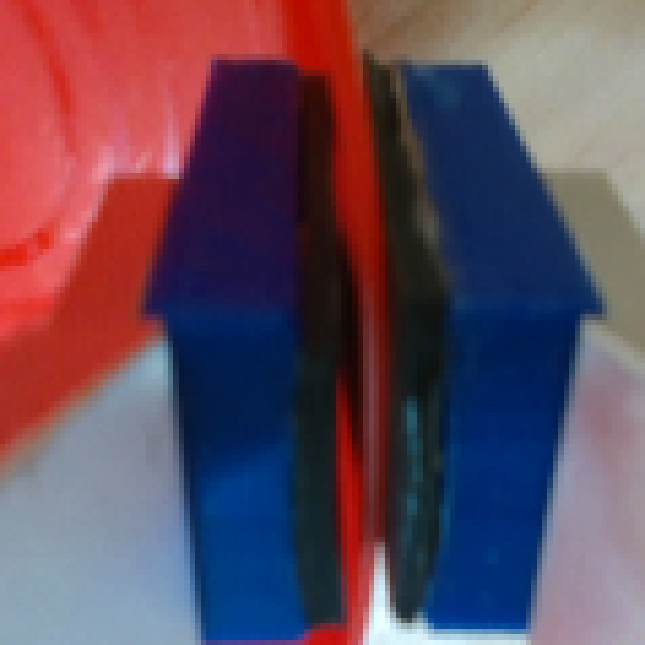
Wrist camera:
Query: What is the depth value of point x=430, y=35?
[1] 10.9 centimeters
[2] 5.2 centimeters
Result: [1] 10.9 centimeters
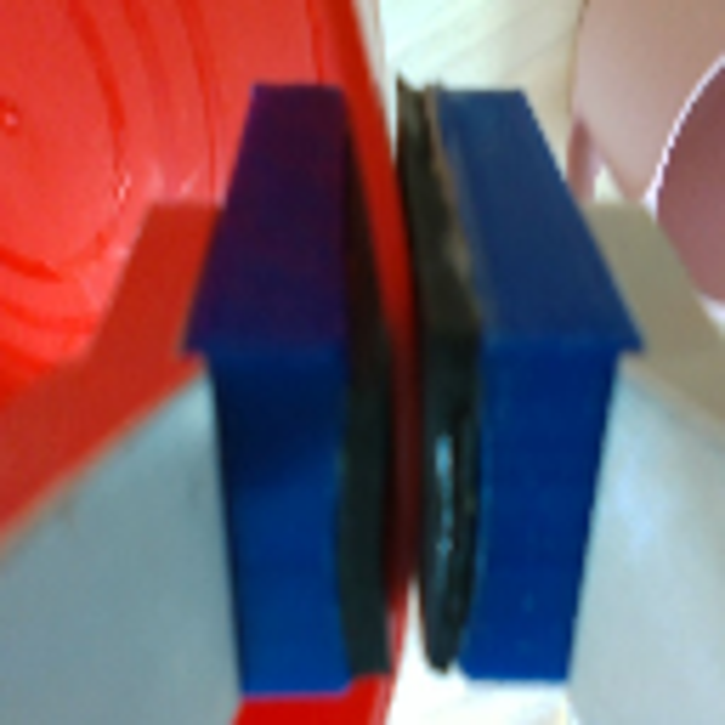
Query: What is the depth value of point x=574, y=36?
[1] 12.2 centimeters
[2] 48.9 centimeters
[3] 19.4 centimeters
[4] 30.8 centimeters
Result: [4] 30.8 centimeters
